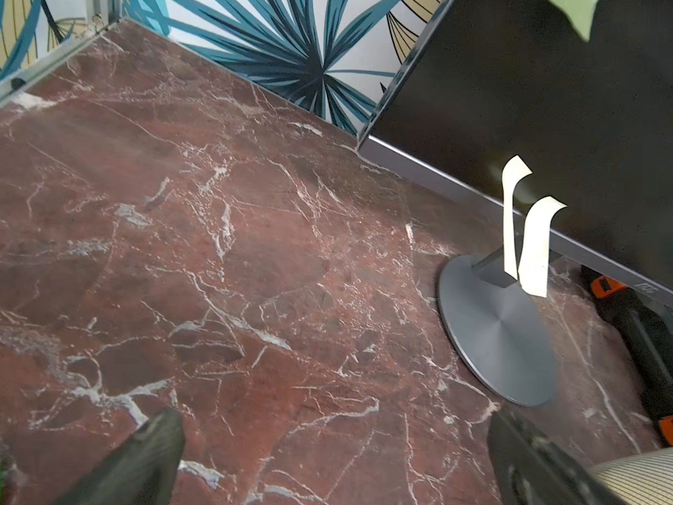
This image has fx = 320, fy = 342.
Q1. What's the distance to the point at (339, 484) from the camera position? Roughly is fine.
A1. Approximately 27cm.

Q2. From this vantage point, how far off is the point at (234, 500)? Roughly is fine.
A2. Approximately 23cm.

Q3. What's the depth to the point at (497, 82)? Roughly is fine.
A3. Approximately 17cm.

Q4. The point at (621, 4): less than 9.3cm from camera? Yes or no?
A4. No.

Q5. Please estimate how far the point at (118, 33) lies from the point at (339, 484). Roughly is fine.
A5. Approximately 55cm.

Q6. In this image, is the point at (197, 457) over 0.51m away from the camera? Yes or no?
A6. No.

